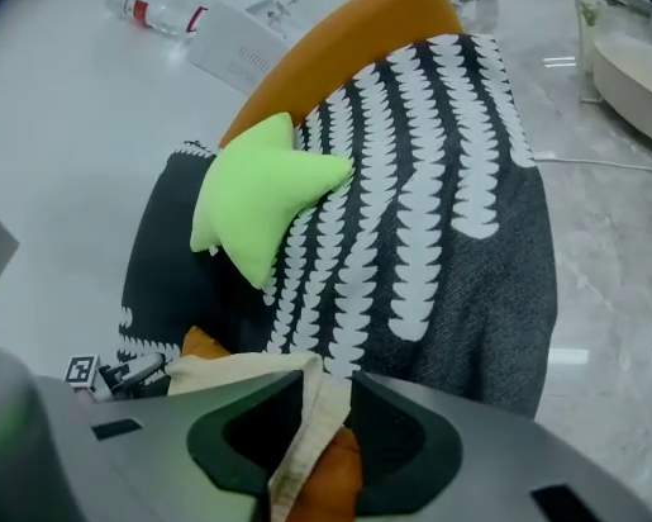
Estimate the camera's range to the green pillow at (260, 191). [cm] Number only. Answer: 26.3
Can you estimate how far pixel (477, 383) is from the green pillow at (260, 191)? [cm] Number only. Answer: 32.4
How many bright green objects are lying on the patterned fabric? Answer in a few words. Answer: Just one
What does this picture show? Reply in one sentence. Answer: A gripper reaches toward an orange chair draped with black and white patterned fabric, with a lime green star-shaped cushion on top.
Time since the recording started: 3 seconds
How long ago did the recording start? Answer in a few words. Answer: 3 seconds ago
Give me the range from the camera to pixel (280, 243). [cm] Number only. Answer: 31.4
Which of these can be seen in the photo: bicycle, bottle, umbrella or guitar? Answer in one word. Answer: Bottle
